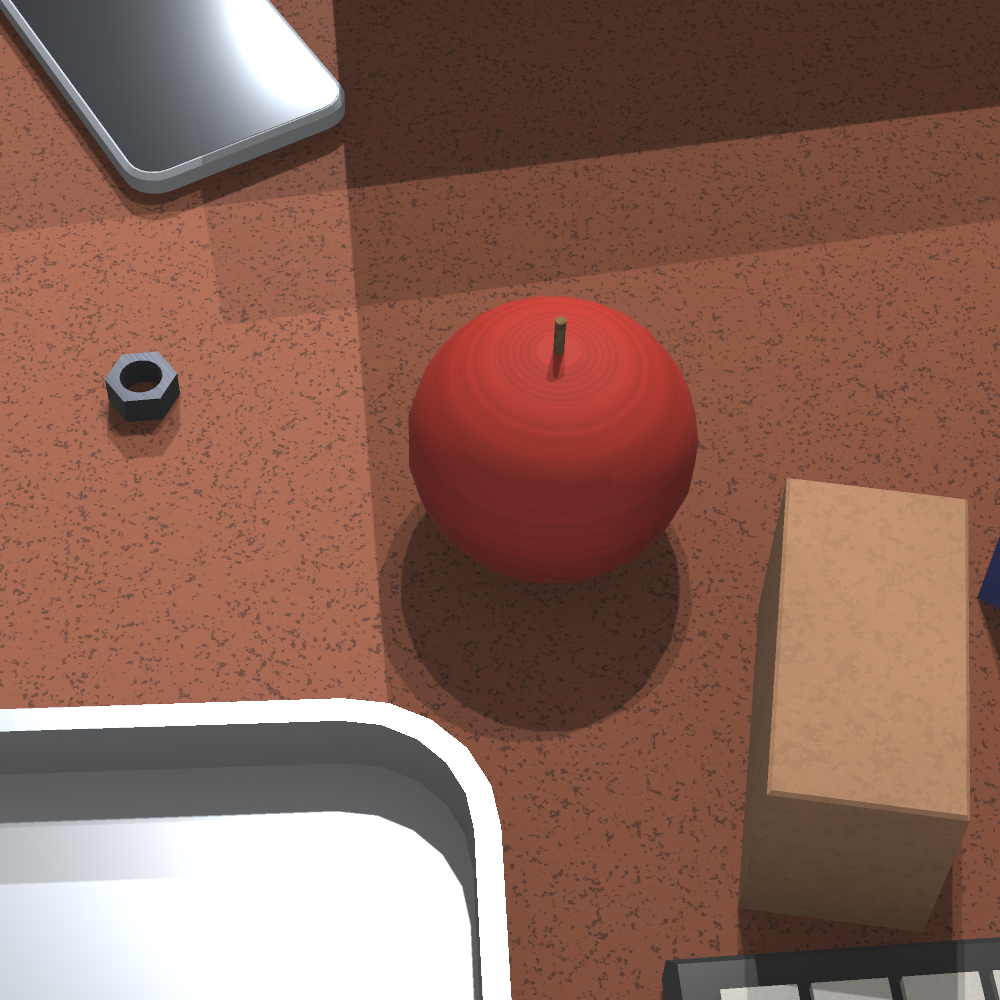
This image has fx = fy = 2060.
Which of the two, the box seen at [859, 707] or the nut seen at [138, 373], is further from the camera?
The nut.

Is point [978, 689] less than 110 centimetres away from where the picture was taken? (yes/no)
Yes.

What depth does the camera see point [89, 431] at?
52.9 centimetres.

What is the depth value of point [194, 660]?
48.8 centimetres.

I want the one farther from the camera, point [697, 795] or point [726, 16].
Point [726, 16].

Depth estimate for point [951, 436], please.
53.5 centimetres.

How far away does point [798, 681] sit from the point where this was shot?
42.7 centimetres.

